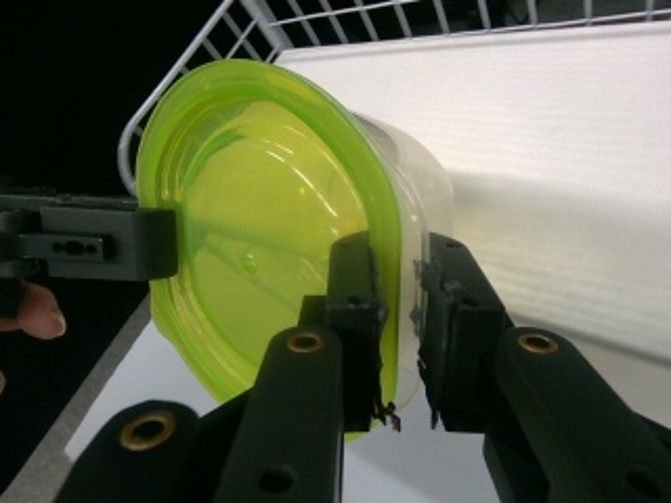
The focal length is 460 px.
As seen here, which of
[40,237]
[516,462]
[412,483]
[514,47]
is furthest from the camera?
[412,483]

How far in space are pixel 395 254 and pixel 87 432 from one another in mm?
552

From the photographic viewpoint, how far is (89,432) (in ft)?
1.708

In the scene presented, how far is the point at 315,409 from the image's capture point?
0.182 ft

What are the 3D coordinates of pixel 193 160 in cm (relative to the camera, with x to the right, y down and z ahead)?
(-4.5, -2.9, 14.5)

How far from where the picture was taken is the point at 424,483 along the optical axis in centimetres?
32.8

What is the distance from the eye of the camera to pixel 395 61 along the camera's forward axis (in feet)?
0.937

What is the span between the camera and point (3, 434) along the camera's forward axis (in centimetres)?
124.2

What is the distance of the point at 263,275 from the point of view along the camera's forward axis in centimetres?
14.2

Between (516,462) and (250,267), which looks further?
(250,267)

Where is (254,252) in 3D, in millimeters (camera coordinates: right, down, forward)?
(-25, 0, 141)

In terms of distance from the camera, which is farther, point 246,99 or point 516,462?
point 246,99

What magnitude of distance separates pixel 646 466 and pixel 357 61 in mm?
299

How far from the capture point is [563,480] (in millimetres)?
47

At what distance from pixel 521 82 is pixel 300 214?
0.165 m

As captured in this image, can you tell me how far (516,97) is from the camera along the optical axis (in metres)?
0.225

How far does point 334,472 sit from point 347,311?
30mm

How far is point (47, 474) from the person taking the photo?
137.2 cm

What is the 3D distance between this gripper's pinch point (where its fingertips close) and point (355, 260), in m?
0.022

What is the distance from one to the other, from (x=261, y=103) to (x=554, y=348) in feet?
0.310

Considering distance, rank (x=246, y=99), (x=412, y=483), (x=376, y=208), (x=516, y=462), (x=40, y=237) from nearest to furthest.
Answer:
1. (x=516, y=462)
2. (x=376, y=208)
3. (x=246, y=99)
4. (x=40, y=237)
5. (x=412, y=483)

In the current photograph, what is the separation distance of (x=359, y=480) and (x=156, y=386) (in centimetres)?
26.8

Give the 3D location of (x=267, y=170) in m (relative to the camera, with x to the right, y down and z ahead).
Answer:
(-0.019, -0.022, 0.127)

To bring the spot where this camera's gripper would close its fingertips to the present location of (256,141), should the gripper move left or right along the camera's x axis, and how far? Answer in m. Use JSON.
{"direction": "left", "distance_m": 0.034}

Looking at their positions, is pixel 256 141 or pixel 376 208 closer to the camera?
pixel 376 208

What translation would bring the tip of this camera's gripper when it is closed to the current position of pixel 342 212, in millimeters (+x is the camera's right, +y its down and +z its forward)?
(-10, -16, 5)

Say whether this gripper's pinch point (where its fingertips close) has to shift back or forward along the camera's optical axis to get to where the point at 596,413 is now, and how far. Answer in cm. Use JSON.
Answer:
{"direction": "back", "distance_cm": 5.9}
